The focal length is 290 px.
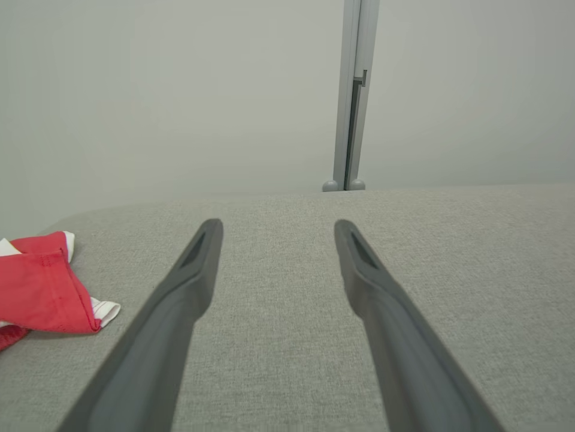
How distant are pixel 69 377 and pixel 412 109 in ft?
2.443

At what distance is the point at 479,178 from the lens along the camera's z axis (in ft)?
2.532

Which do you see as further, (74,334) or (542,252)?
(542,252)

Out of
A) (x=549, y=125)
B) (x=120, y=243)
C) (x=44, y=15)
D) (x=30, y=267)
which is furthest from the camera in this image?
(x=549, y=125)

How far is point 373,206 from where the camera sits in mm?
398

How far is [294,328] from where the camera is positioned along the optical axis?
233mm

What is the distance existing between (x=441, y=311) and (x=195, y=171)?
0.641 m

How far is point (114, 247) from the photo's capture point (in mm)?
340

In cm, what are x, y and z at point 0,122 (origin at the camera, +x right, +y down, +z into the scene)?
(-67.1, -21.9, 64.3)

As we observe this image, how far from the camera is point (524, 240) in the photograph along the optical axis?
31.3cm

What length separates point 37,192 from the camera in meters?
0.745

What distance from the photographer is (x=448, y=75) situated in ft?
2.076

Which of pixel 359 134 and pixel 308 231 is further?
pixel 359 134

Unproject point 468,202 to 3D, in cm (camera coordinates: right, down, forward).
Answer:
(25.2, -1.9, 40.0)

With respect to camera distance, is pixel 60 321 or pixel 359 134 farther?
pixel 359 134

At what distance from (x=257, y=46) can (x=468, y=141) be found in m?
0.557

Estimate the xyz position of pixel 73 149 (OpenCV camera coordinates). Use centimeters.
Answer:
(-52.1, -16.1, 68.8)

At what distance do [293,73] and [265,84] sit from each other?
6.7 cm

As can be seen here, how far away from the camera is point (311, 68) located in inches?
24.26

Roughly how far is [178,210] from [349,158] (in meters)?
0.477

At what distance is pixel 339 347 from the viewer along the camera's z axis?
0.712 ft

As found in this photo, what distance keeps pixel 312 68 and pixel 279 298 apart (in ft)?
1.753

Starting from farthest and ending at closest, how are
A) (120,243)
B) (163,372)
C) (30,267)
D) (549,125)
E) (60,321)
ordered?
(549,125)
(120,243)
(30,267)
(60,321)
(163,372)
